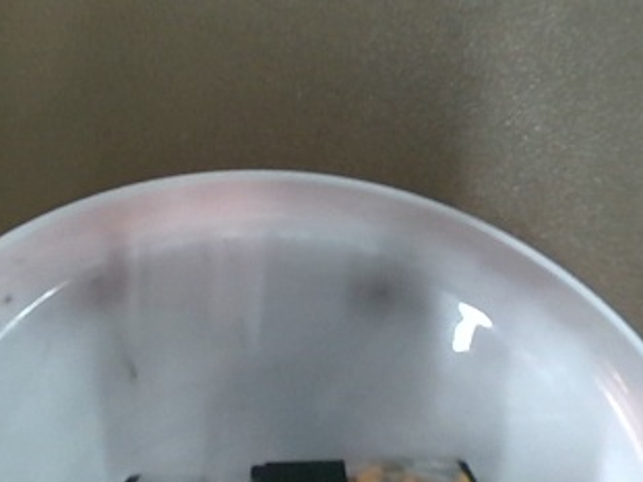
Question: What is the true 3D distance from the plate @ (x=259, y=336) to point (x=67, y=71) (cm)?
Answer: 6.5 centimetres.

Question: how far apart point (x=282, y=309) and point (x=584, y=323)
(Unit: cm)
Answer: 5.8 centimetres.

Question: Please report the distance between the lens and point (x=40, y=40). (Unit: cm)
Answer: 16.0 centimetres.

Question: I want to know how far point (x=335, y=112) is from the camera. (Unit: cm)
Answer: 15.9 centimetres.

